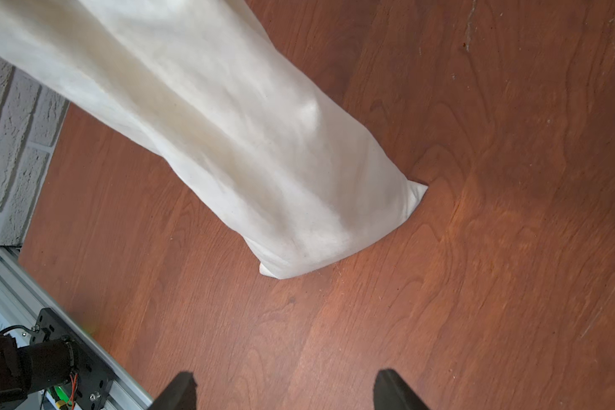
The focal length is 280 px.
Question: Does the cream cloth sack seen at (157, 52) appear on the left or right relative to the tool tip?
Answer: left

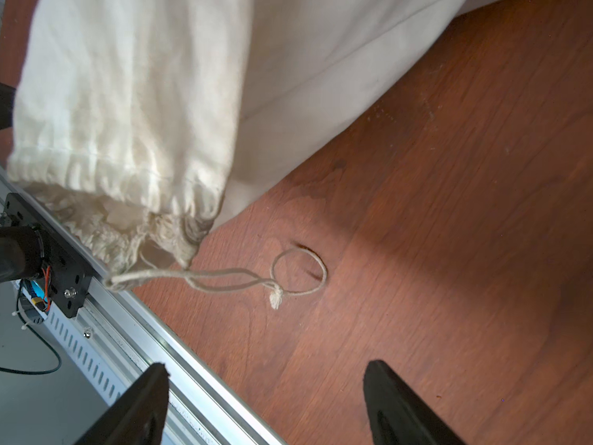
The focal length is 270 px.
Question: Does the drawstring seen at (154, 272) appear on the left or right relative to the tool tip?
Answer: left

